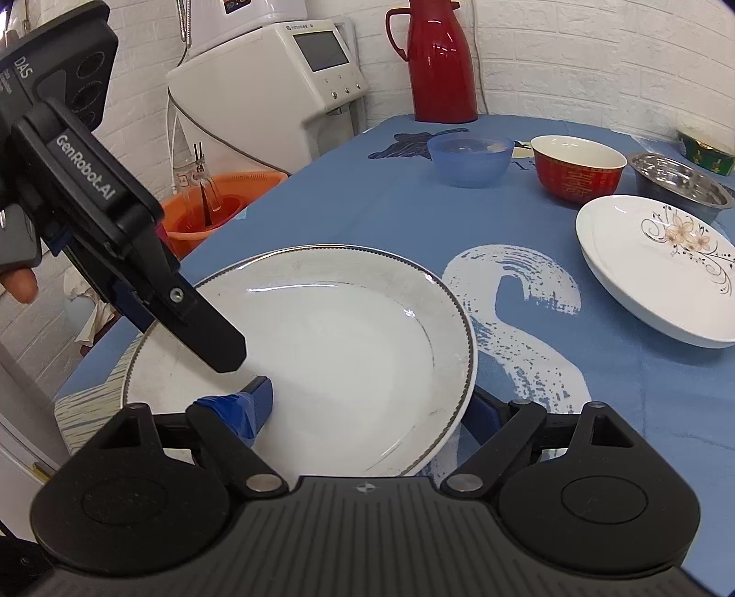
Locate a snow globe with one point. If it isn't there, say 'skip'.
skip
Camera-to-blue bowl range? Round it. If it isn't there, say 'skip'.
32 centimetres
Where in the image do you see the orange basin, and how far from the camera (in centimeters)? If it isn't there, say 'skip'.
<249, 184>, 78 centimetres
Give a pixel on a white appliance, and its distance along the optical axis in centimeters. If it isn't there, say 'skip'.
<276, 92>, 60 centimetres
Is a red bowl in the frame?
yep
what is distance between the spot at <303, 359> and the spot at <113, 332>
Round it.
24 centimetres
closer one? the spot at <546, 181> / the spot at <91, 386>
the spot at <91, 386>
